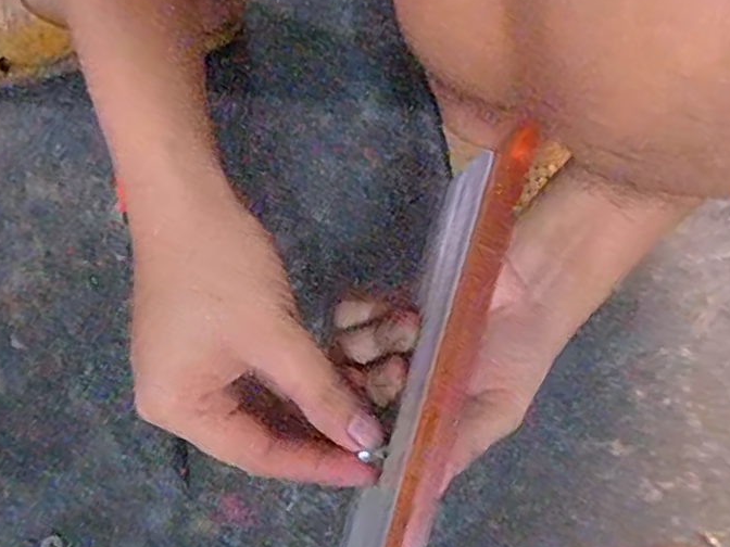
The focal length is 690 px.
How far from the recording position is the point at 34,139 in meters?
0.50

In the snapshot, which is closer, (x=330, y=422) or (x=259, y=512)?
(x=330, y=422)

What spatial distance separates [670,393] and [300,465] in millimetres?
294

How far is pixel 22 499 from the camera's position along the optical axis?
393mm

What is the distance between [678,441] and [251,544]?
0.902ft

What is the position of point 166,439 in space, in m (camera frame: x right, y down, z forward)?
(-0.121, 0.101, 0.415)

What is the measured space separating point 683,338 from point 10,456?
43.8cm

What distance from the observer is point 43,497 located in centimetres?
39.3

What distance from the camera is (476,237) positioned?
0.26 m

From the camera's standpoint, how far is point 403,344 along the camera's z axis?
29.6cm

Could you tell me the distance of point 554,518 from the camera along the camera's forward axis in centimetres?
41.4

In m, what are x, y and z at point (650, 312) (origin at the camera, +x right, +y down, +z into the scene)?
(0.196, 0.027, 0.481)

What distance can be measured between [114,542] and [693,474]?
35.2 cm

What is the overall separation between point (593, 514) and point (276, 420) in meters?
0.24

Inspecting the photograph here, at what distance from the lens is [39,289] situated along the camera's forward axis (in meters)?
0.46

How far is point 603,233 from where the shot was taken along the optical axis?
0.35 metres

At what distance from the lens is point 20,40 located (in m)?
0.51

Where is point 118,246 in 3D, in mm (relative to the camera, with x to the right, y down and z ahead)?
(-171, -18, 475)

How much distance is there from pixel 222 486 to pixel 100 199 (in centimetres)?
22.6
